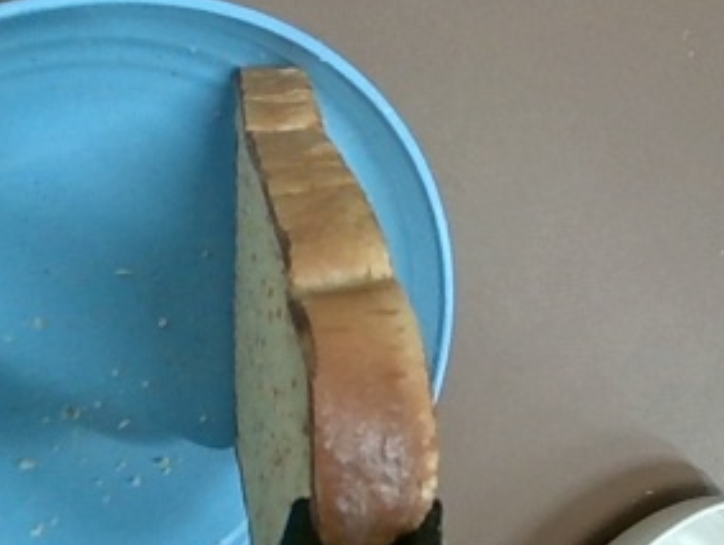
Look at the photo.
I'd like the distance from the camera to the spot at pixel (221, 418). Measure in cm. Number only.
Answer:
29.0
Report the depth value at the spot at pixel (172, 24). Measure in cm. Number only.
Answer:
22.1
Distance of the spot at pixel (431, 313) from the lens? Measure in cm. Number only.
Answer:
29.9
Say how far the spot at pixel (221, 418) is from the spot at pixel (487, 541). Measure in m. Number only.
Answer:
0.151
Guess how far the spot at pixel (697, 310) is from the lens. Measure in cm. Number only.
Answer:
41.9
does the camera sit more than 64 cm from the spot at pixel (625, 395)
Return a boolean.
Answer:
False
